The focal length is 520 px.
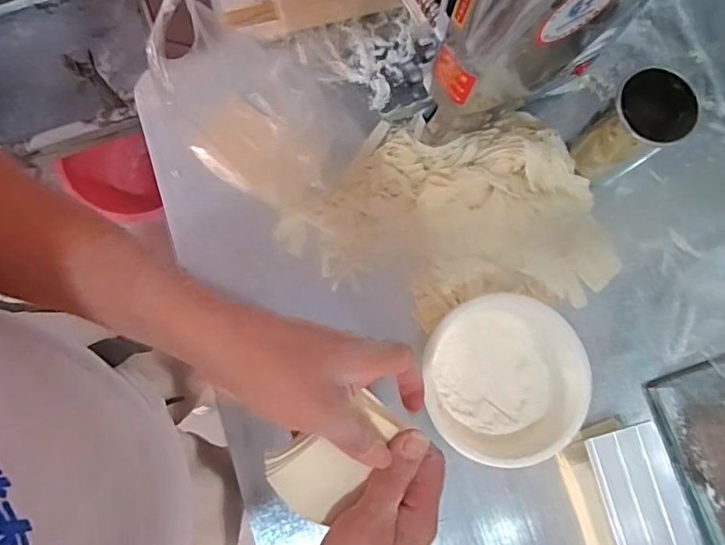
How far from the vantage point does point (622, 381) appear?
675 mm

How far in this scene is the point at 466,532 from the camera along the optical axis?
635mm

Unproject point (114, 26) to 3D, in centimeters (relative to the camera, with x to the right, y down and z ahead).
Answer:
(-50.8, -50.3, 105.9)

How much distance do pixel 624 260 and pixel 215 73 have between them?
0.61m

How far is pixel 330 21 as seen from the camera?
2.371 ft

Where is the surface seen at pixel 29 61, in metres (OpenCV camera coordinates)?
(-0.669, -0.423, 1.038)

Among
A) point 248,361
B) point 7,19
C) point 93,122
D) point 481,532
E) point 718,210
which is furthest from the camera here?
point 7,19

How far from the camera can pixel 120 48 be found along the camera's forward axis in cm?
104.3

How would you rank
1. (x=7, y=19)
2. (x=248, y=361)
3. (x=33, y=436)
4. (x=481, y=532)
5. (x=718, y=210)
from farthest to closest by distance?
(x=7, y=19) → (x=718, y=210) → (x=481, y=532) → (x=33, y=436) → (x=248, y=361)

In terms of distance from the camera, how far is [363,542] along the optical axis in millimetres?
322

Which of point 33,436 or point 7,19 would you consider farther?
point 7,19

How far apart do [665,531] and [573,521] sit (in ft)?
0.37

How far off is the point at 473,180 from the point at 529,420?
30.5 cm

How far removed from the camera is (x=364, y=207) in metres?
0.68

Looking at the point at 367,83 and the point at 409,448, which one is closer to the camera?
the point at 409,448

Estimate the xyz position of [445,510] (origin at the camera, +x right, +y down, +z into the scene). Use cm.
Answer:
(10.3, 29.5, 64.1)

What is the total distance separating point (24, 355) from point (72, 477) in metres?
0.09

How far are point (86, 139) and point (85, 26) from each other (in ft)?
0.83

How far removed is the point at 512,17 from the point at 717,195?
505mm

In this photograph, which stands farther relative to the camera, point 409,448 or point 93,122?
point 93,122

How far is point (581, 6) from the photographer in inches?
16.86

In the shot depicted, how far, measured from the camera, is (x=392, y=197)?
2.193 feet

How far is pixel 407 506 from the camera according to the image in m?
0.34
